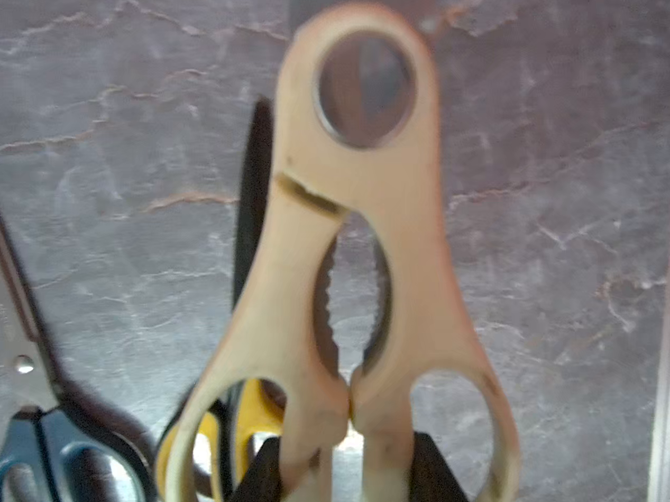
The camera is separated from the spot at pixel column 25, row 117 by 14 cm.
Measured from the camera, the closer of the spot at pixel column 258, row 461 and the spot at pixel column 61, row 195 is the spot at pixel column 258, row 461.
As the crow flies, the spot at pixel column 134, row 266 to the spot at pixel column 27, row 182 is 5 cm.
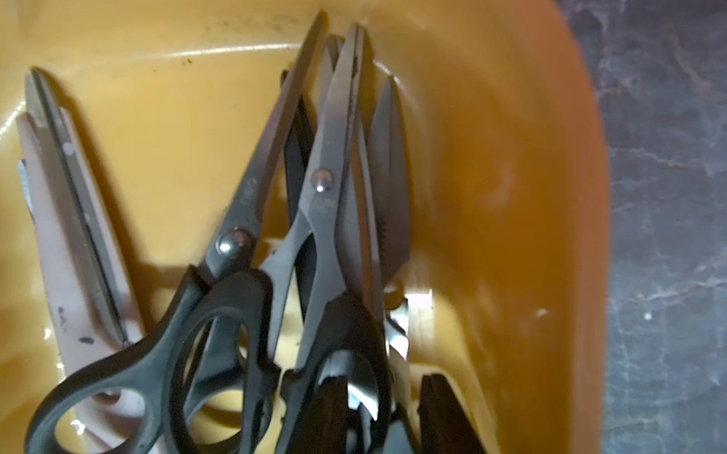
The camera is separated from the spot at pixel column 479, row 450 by 7 cm.
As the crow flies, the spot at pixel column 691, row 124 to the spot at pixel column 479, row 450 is 11 cm.
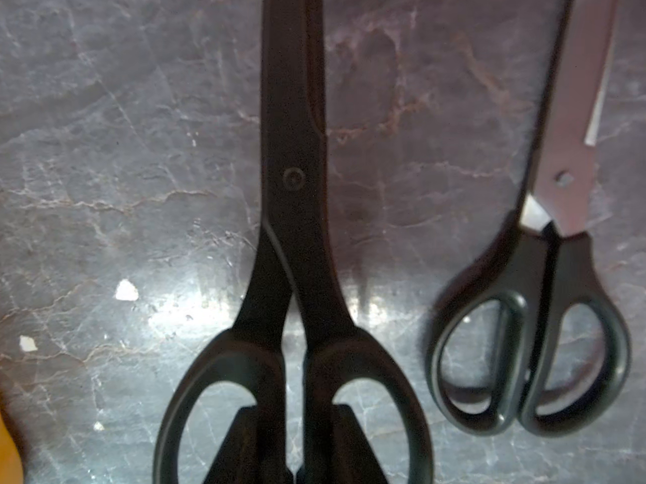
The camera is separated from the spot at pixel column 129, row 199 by 11 cm.
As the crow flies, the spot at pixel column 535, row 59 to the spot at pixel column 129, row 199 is 13 cm.
